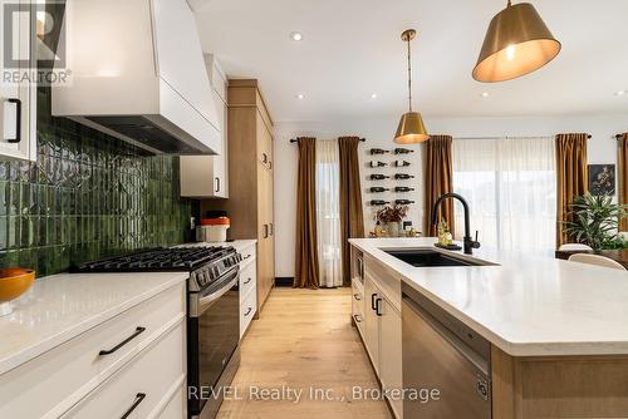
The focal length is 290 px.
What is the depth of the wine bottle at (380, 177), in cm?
481.4
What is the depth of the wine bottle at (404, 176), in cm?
482.4
